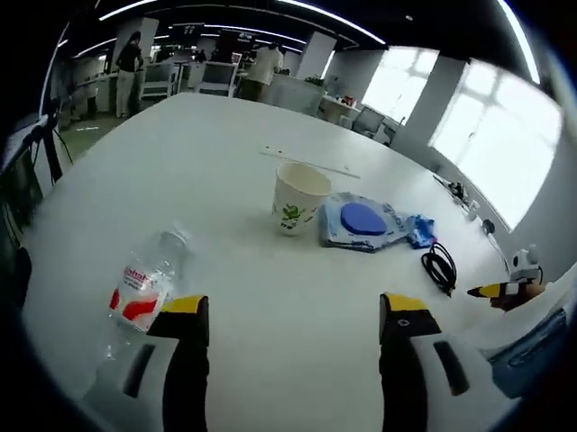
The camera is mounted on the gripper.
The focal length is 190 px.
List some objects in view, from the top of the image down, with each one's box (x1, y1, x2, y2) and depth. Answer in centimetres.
office chair: [196, 61, 238, 97]; 176.4 cm
green potted plant: [305, 76, 325, 87]; 292.3 cm
office chair: [351, 106, 385, 139]; 261.7 cm
white paper cup: [272, 163, 331, 236]; 26.5 cm
blue crumpled wrapper: [319, 193, 408, 253]; 28.2 cm
blue crumpled wrapper: [405, 214, 436, 249]; 39.0 cm
black coiled cable: [421, 242, 457, 297]; 33.7 cm

